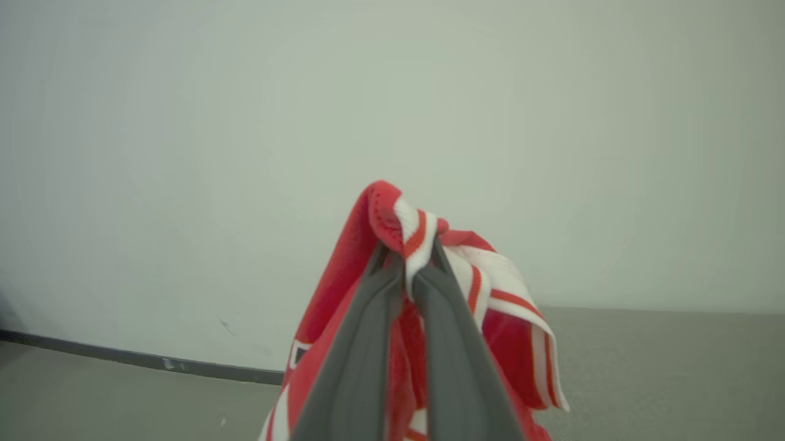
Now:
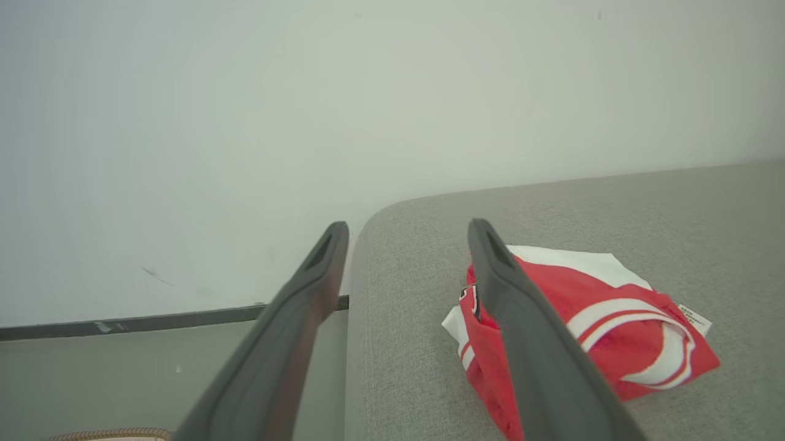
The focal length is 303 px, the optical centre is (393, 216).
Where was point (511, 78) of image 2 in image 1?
[567, 216]
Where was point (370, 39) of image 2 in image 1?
[450, 175]
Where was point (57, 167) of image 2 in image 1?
[187, 229]
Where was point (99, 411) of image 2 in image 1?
out of view
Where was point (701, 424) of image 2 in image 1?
out of view
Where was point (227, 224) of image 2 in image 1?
[302, 296]
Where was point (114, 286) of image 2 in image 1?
[192, 330]
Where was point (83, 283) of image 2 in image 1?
[168, 322]
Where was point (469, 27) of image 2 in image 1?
[533, 175]
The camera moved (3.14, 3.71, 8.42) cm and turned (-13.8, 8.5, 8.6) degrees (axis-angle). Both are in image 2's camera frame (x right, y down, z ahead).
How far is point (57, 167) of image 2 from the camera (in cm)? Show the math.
In image 1: (187, 229)
Lens distortion: too large to triangulate
Estimated depth: about 47.1 cm
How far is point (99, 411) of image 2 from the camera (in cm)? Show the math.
In image 1: out of view, so can't triangulate
Estimated depth: about 53.7 cm
